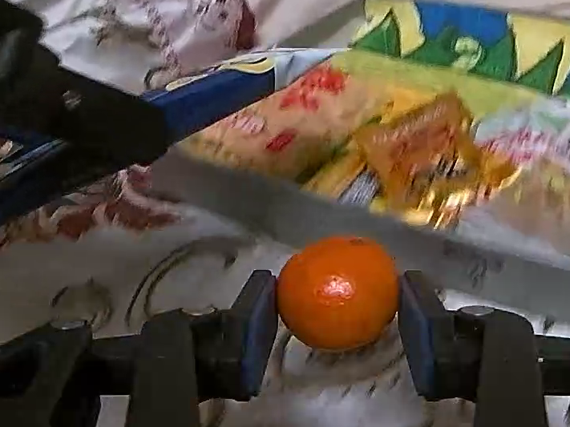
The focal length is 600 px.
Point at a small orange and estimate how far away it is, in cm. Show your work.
Position in the image: (337, 289)
Endpoints: (337, 236), (337, 350)
Size in the image = 350 - 236 = 114 px
Real size ≈ 2.8 cm
Distance from the camera = focal length · real size / size in the image = 600 · 2.8 / 114 = 14.7 cm
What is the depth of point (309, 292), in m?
0.14
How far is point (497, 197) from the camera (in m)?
0.22
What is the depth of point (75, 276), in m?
0.25
